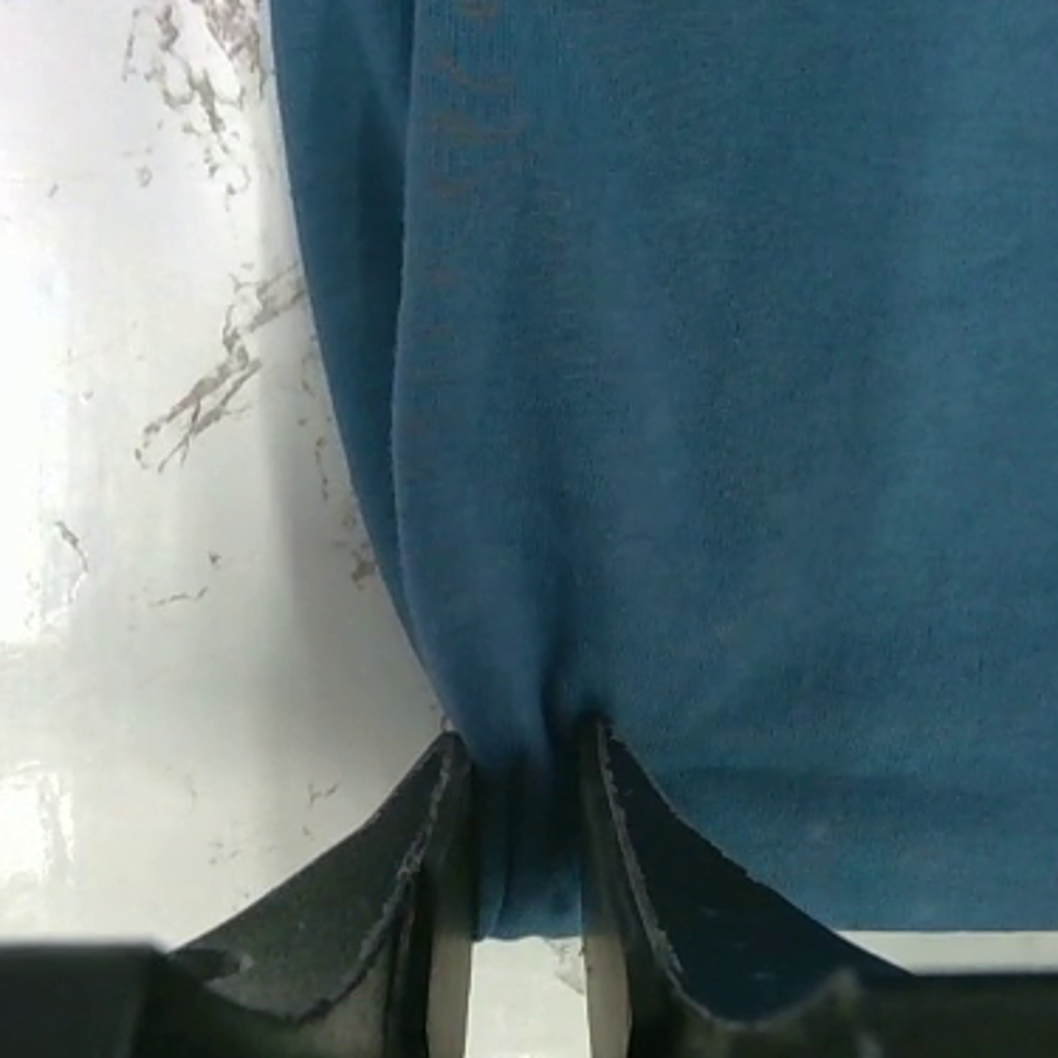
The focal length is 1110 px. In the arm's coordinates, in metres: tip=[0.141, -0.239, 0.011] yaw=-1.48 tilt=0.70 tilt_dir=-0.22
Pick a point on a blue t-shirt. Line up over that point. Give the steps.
Blue t-shirt: pixel (887, 362)
Where the gripper would land: (522, 757)
Gap right in the image ≈ 0.047 m
Gap up in the image ≈ 0.051 m
Image right, in the arm's axes = (cos(yaw), sin(yaw)) = (cos(-1.48), sin(-1.48)) = (0.091, -0.996)
Image up, in the arm's axes = (-sin(yaw), cos(yaw)) = (0.996, 0.091)
Move = gap right · image right + gap up · image up = 0.047 · (0.091, -0.996) + 0.051 · (0.996, 0.091) = (0.055, -0.042) m
Goal = tip + move = (0.141, -0.239) + (0.055, -0.042) = (0.196, -0.281) m
Length of the move = √(0.055² + (-0.042)²) = 0.069 m
Lined up to begin with (within 0.02 m)? 0.069 ≥ 0.02, so no
